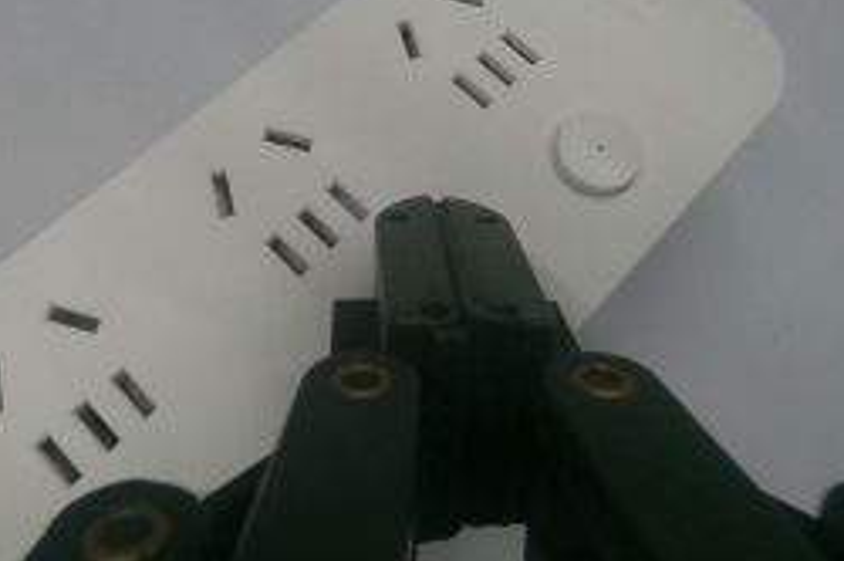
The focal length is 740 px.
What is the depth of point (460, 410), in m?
0.075
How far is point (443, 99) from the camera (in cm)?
12.2
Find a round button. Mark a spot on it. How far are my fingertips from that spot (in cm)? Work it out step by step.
Where the fingertips would meet: pixel (411, 258), depth: about 11.2 cm
Round button: pixel (592, 150), depth: about 11.9 cm
Ahead = object depth - fingertip depth = 11.9 - 11.2 = 0.7 cm
Right of the fingertips: about 3.0 cm
Down from the fingertips: about -1.7 cm
Distance = sqrt(ahead^2 + right^2 + down^2) = sqrt(0.7^2 + 3.0^2 + (-1.7)^2) = 3.5 cm
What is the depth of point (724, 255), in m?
0.150
